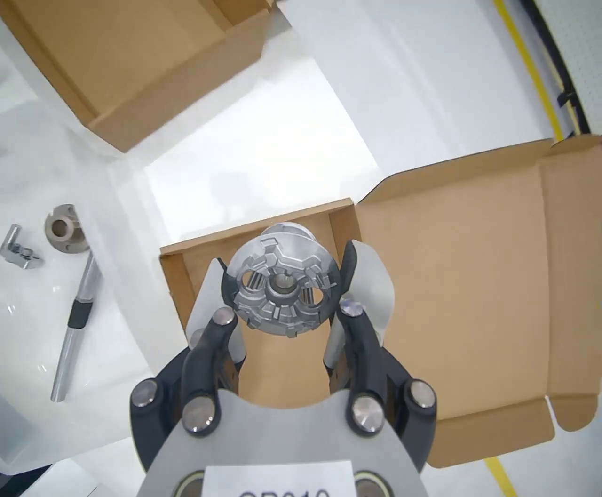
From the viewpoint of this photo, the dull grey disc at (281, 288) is 5 inches away.
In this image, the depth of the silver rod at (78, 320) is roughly 10 inches.
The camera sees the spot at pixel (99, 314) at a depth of 11 inches.
